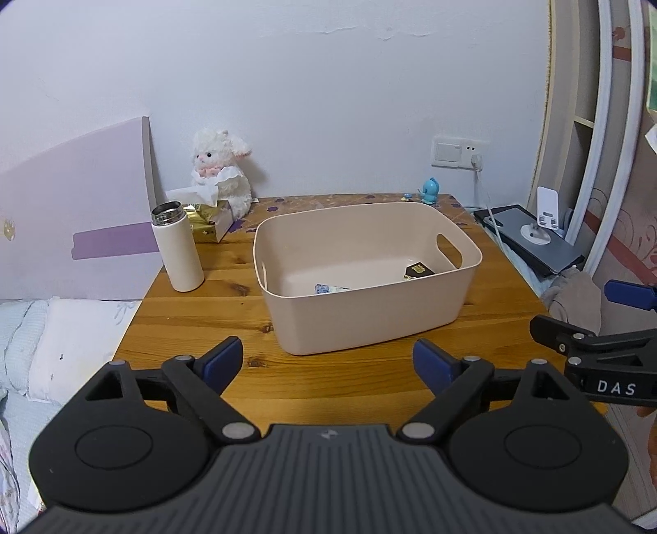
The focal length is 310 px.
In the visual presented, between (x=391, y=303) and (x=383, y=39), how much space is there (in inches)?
25.86

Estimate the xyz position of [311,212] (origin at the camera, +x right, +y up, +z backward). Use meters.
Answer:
(-0.029, 0.089, -0.481)

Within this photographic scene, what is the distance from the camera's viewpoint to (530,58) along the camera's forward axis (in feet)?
1.948

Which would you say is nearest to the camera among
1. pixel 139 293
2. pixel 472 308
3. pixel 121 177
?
pixel 472 308

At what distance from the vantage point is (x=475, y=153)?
0.780 m

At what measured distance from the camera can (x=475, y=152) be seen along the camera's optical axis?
77.8 centimetres

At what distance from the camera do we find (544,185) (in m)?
0.821

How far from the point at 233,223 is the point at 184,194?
14.2 cm

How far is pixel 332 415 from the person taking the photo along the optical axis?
324mm

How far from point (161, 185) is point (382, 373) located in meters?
0.788

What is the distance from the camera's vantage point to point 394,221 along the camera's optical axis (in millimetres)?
521

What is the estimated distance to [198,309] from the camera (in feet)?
1.542

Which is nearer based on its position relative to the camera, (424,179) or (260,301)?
(260,301)

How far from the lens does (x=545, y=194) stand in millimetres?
650

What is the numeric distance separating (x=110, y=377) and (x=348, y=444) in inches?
3.07

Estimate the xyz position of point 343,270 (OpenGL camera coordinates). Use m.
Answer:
(0.024, -0.003, -0.540)

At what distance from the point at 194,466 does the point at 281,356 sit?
0.363 meters

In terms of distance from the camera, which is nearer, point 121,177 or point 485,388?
point 485,388

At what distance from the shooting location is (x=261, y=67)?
625 millimetres

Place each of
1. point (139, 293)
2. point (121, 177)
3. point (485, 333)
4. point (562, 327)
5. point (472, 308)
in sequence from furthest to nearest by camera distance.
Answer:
point (139, 293)
point (121, 177)
point (472, 308)
point (485, 333)
point (562, 327)

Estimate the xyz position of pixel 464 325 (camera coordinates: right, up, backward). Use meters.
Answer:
(0.205, -0.087, -0.432)

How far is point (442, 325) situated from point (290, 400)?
238 millimetres

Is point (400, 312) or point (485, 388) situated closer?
point (485, 388)
